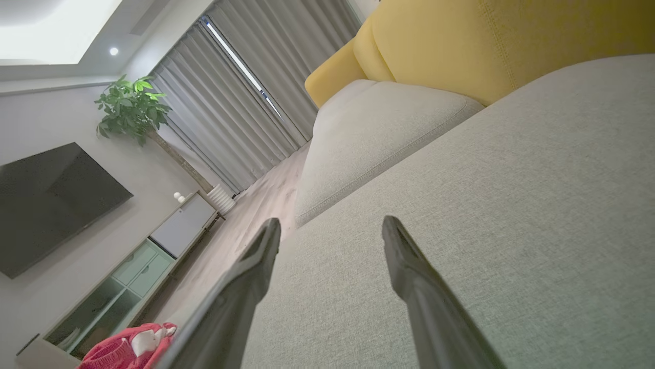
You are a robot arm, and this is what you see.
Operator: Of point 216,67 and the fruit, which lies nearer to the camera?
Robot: fruit not found
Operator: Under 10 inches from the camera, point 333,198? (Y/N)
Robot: N
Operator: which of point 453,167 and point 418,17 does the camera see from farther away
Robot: point 418,17
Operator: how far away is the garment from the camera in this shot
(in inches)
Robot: 16.2 inches
